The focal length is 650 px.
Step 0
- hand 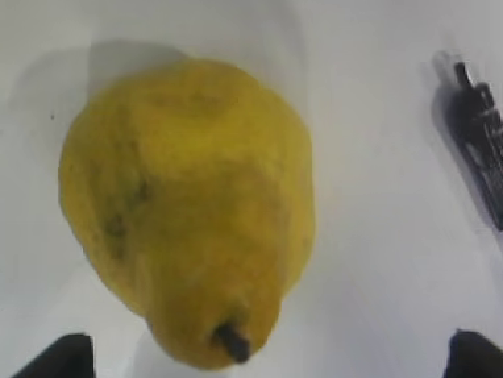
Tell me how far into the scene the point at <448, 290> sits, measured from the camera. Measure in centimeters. Looks like 22.4 cm.
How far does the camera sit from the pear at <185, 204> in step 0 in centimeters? It's roughly 13.8 cm from the lens.
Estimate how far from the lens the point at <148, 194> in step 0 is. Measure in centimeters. I'd estimate 14.2 cm.
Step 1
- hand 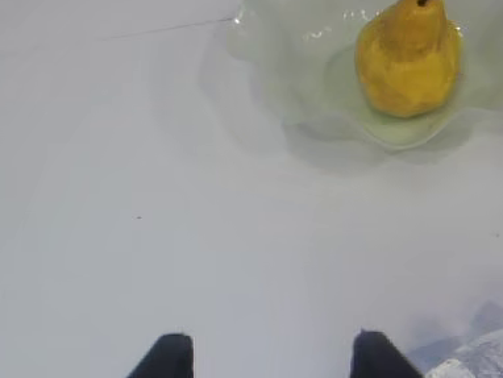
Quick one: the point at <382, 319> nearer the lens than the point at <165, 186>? Yes.
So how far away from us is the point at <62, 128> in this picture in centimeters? That's 47.0 cm.
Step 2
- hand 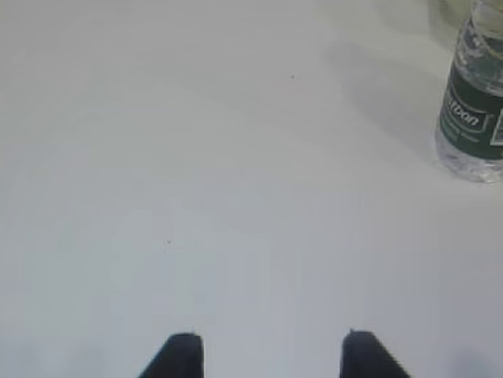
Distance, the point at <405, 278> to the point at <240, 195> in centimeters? It comes to 11.7 cm.
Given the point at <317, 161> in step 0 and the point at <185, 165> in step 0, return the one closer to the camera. Pretty sure it's the point at <185, 165> in step 0.
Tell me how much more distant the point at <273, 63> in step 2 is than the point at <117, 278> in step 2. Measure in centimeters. The point at <273, 63> in step 2 sits 9.5 cm further back.
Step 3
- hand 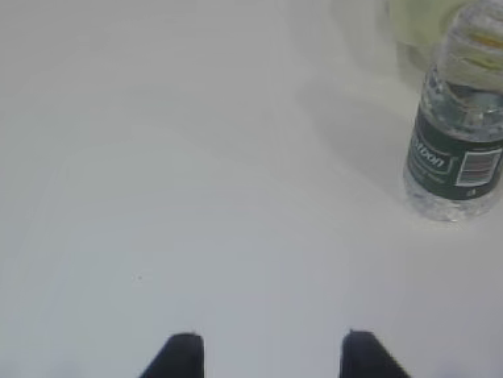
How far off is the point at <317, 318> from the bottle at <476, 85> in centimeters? It's about 15.6 cm.
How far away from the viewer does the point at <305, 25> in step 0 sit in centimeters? The camera is 20.3 cm from the point at <305, 25> in step 0.
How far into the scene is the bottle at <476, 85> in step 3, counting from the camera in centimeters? Roughly 33.4 cm.
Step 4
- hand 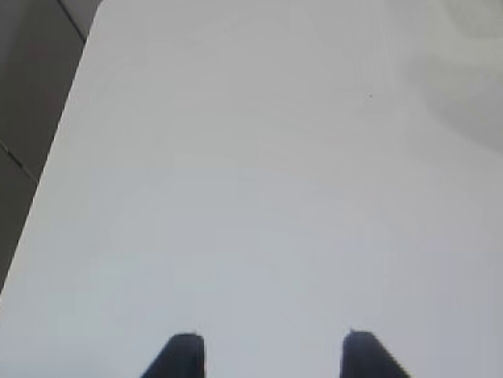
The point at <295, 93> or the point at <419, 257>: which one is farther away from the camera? Farther: the point at <295, 93>
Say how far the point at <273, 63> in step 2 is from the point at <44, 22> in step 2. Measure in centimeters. Just about 19.6 cm.
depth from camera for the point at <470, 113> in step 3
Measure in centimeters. The camera is 34.4 cm from the point at <470, 113> in step 3.
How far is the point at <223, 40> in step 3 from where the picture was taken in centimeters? I'd estimate 54.0 cm.
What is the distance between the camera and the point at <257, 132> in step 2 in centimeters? It's about 44.8 cm away.
